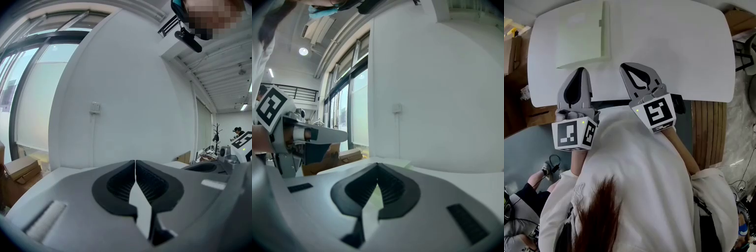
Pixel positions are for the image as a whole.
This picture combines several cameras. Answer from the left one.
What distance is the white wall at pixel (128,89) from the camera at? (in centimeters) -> 70.1
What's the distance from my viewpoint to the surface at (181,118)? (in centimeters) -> 100.8
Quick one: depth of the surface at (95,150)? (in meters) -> 0.589
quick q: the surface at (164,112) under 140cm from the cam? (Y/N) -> Y
